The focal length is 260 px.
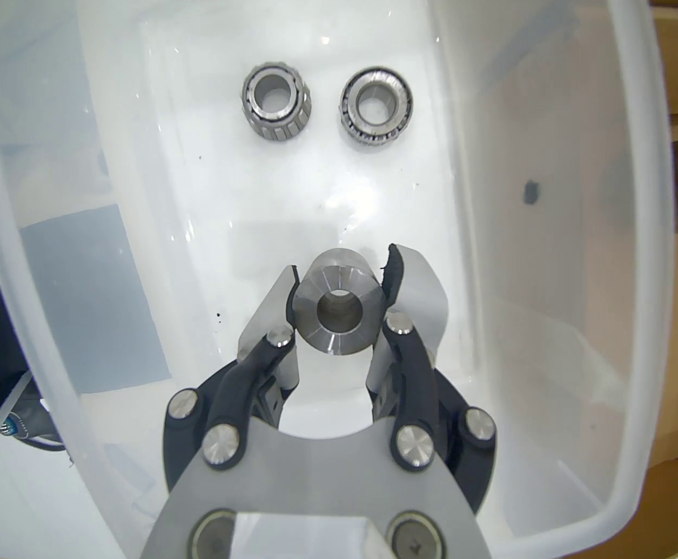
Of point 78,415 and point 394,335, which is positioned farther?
point 78,415

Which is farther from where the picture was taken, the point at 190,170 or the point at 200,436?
the point at 190,170

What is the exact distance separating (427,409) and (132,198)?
194mm

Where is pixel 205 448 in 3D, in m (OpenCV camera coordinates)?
(-0.029, 0.037, 0.056)

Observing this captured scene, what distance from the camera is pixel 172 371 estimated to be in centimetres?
18.0

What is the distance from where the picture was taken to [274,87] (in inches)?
5.26

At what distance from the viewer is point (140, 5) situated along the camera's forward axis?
126 mm

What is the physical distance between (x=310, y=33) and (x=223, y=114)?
68mm

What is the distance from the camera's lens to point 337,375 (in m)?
0.180

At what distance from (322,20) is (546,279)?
0.585 ft

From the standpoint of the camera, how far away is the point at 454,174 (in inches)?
5.90

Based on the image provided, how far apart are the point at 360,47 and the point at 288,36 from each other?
4.2 cm

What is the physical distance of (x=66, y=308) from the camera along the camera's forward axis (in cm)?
16.9

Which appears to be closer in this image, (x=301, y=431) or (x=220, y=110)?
(x=220, y=110)

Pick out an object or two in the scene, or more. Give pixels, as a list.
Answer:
- clear plastic bin (648, 264)
- steel sleeve (338, 316)

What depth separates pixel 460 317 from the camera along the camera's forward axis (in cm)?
17.0

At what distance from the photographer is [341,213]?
156 mm

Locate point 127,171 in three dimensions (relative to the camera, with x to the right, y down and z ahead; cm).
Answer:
(-13.2, -6.7, 14.8)
